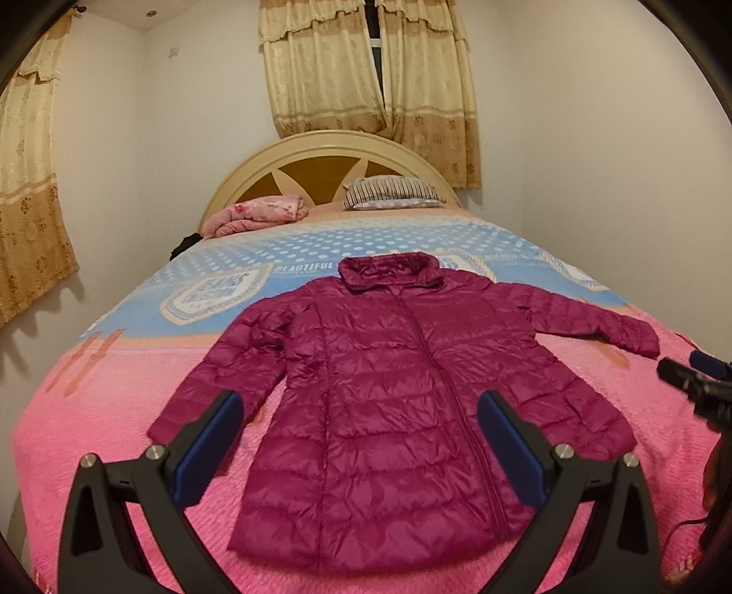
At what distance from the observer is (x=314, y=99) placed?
152.8 cm

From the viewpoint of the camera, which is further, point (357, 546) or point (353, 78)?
point (353, 78)

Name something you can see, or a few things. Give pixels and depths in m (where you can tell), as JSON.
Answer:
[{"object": "bed", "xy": [114, 425]}, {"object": "striped pillow", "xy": [393, 194], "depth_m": 1.580}, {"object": "magenta quilted puffer jacket", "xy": [403, 392], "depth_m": 0.323}, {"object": "folded pink blanket", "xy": [256, 214], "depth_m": 1.348}, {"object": "cream headboard", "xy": [330, 151], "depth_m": 1.679}]

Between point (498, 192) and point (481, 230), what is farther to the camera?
point (498, 192)

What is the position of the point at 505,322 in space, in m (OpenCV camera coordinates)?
(0.255, 0.021, 0.433)

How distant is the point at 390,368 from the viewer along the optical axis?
14.37 inches

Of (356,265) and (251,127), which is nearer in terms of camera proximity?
(356,265)

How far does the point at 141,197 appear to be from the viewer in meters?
1.630

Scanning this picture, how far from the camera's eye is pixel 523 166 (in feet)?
5.703

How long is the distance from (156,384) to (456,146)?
2.128 meters

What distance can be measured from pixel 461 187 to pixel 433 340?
180.2cm

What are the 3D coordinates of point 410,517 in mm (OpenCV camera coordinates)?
(46, 181, 191)

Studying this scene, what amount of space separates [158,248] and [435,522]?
256.3cm

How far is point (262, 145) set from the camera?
1.659 meters

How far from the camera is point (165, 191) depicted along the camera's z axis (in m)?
1.703

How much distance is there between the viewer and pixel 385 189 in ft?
5.127

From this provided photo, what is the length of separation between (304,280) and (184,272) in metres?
0.545

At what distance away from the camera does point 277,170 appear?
1.708 m
